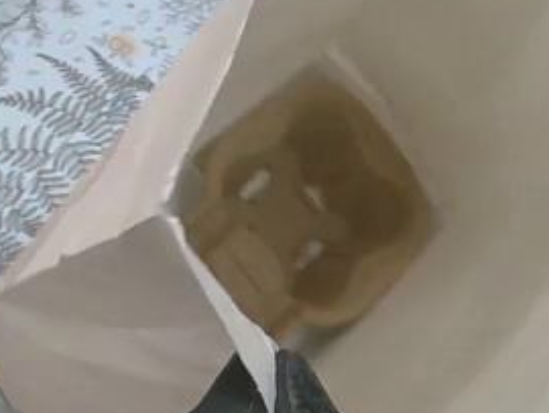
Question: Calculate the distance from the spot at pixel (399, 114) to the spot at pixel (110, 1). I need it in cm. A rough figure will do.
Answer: 22 cm.

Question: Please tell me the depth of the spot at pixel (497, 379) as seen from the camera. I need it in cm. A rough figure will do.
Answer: 24 cm.

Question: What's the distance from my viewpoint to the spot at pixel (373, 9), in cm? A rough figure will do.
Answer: 28 cm.

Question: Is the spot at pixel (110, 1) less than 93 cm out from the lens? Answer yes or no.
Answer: Yes.

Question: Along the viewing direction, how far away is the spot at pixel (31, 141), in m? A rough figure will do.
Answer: 0.43 m.

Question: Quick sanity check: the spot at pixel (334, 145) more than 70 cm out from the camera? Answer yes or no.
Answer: No.

